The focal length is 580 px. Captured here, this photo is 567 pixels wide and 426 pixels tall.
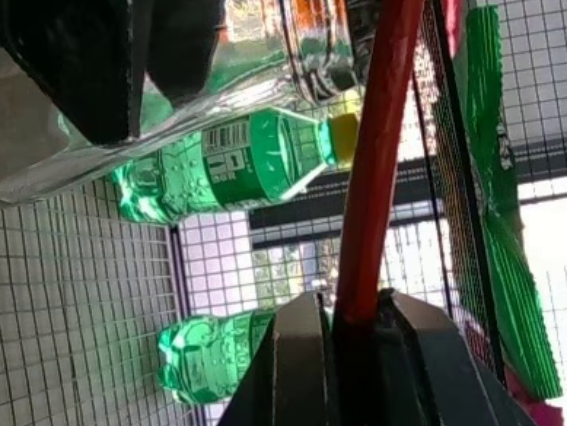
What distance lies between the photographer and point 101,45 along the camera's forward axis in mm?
75

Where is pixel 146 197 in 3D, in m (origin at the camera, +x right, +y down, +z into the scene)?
(-0.084, -0.009, 0.358)

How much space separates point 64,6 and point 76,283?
0.25 m

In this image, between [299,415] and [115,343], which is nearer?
[299,415]

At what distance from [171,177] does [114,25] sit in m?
0.28

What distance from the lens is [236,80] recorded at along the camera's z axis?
96 millimetres

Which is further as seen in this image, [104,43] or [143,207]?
[143,207]

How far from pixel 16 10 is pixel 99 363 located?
0.27 meters

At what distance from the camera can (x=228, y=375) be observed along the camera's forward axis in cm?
36.3

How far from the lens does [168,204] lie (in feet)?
1.17

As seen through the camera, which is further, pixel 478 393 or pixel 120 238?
pixel 120 238

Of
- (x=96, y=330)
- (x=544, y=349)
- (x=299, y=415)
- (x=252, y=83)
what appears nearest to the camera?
(x=299, y=415)

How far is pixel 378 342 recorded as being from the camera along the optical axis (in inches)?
3.00

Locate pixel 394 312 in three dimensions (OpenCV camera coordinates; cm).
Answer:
(1.6, 1.4, 8.1)

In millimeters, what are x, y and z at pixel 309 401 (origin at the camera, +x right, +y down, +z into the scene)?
(3, 22, 65)

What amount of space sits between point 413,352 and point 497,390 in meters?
0.01

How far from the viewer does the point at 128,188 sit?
14.14 inches

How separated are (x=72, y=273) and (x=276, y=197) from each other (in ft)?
0.41

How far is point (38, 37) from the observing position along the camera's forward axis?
76 mm

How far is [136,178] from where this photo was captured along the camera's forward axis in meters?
0.36

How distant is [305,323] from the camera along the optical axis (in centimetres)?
8.1

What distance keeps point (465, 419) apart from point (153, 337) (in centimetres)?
34.8

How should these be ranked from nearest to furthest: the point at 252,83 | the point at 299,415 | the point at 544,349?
the point at 299,415, the point at 252,83, the point at 544,349
